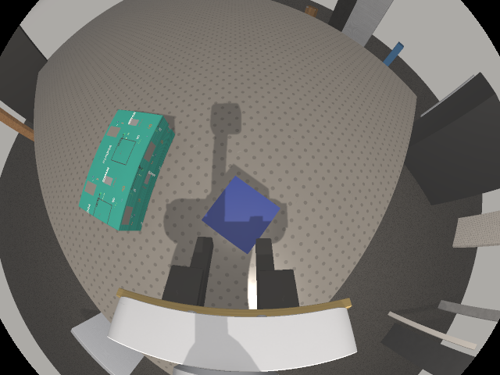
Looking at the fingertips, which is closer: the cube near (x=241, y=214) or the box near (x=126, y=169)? If you compare the cube near (x=241, y=214) and the box near (x=126, y=169), the one nearest the gripper jaws is the cube.
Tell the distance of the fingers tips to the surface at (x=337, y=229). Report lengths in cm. The separation between the fingertips and the surface at (x=337, y=229) measures 16 centimeters.
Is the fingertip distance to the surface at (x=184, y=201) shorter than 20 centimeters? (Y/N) Y
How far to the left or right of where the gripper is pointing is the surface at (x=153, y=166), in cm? The lateral shift required before the jaws line up with the surface at (x=153, y=166) is 11 centimeters left.
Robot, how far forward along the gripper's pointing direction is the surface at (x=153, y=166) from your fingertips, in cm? Projected onto the approach axis, the distance from the fingertips to the surface at (x=153, y=166) comes to 9 centimeters.
